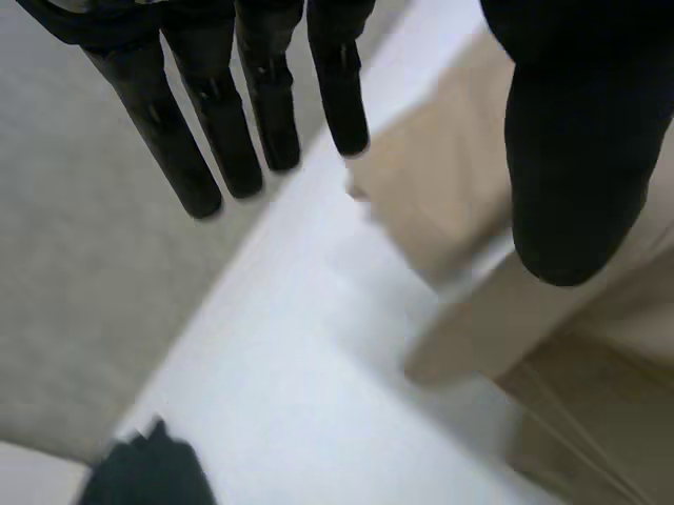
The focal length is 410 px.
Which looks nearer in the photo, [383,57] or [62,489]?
[62,489]

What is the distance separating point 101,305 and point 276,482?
429 mm

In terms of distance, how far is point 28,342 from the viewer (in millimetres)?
573

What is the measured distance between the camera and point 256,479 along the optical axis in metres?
0.34

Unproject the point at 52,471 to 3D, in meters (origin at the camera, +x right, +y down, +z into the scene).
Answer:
(-0.408, 0.309, 0.585)

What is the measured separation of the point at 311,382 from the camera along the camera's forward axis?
0.36 m

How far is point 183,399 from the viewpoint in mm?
557

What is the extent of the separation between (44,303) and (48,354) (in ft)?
0.25

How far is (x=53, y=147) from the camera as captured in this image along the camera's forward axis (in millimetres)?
549

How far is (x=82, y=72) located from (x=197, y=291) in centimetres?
34.5

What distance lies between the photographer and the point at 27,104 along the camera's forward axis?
531 millimetres

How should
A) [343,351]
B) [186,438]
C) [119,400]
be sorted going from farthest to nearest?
[119,400], [186,438], [343,351]

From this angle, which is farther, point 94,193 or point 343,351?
point 94,193

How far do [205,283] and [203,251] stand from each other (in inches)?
2.03

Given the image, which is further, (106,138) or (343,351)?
(106,138)

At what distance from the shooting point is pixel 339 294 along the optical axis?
1.351 feet

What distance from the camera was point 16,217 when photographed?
0.55 meters

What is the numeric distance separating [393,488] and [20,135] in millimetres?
608

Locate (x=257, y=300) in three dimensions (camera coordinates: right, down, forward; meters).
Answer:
(-0.109, 0.060, 0.560)

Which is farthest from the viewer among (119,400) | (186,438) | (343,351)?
(119,400)

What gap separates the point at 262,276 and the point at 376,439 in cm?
36.5

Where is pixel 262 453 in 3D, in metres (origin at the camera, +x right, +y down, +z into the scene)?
(-0.064, 0.170, 0.352)

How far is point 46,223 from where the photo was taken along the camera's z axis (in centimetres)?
56.0
